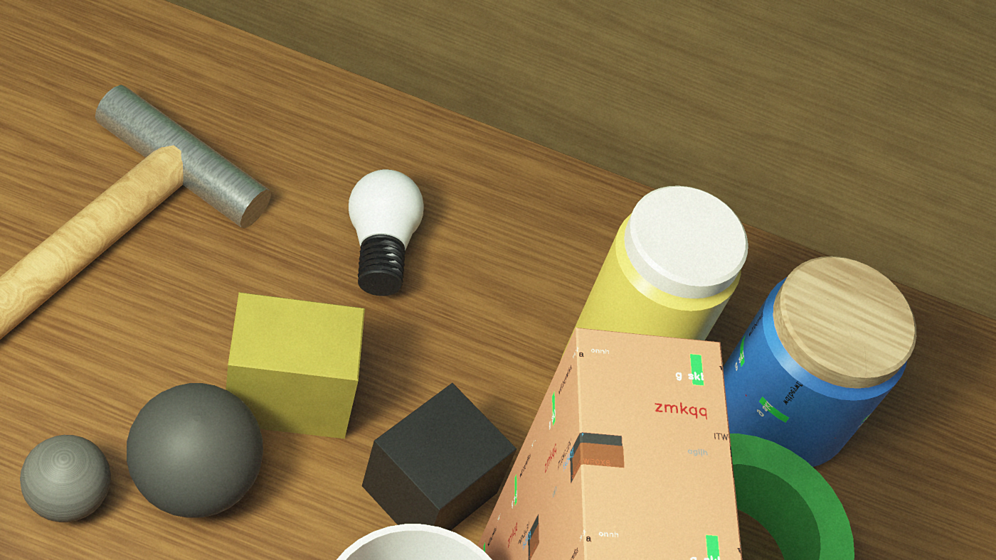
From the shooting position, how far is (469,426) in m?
0.756

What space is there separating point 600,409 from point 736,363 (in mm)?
258

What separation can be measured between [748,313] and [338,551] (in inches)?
11.52

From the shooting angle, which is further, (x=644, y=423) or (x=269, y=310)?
(x=269, y=310)

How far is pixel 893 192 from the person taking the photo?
1985 mm

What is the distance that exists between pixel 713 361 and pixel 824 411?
0.200 meters

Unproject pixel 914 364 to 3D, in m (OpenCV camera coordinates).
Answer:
(0.251, 0.051, 0.899)

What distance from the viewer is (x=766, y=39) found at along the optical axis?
209.9 cm

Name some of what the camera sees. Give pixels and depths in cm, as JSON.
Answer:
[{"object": "hammer", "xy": [129, 200], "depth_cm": 82.6}, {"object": "jar", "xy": [819, 357], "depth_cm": 75.7}]

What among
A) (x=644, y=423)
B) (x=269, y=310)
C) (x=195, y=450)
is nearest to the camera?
(x=644, y=423)

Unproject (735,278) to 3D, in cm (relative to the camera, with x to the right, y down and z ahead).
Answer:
(11.8, -0.1, 74.1)

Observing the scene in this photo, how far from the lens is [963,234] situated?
1968mm

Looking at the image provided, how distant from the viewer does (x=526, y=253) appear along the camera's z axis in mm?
889

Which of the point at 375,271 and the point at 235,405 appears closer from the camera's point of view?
the point at 235,405

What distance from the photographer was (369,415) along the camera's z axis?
809mm

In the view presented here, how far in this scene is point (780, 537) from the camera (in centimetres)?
80.8

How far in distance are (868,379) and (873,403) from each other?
3.0cm

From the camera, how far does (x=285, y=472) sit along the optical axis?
2.561ft
